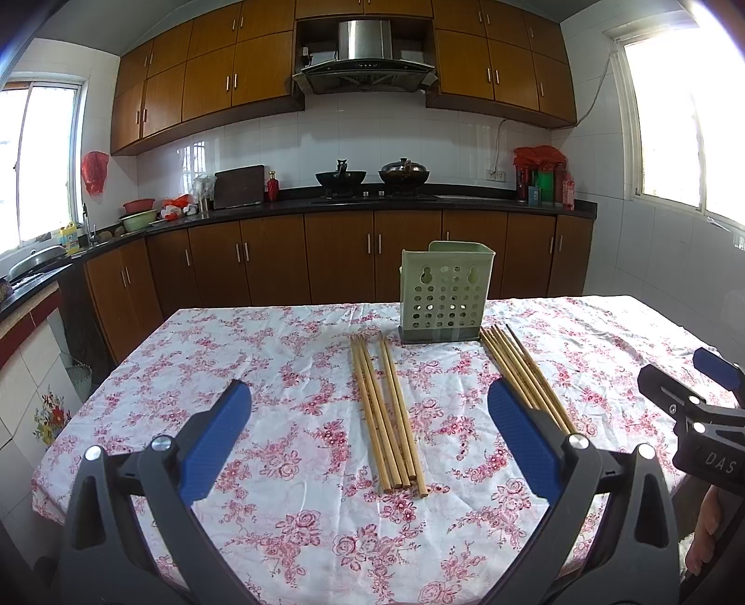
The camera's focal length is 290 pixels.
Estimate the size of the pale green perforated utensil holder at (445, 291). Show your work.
Real span ≈ 15.4 cm
Edges: (444, 342), (448, 241)
Span in the image = √((448 - 444)² + (342 - 241)²) = 101 px
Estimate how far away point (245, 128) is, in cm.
168.8
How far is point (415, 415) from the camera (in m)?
0.29
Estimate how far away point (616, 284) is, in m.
1.32
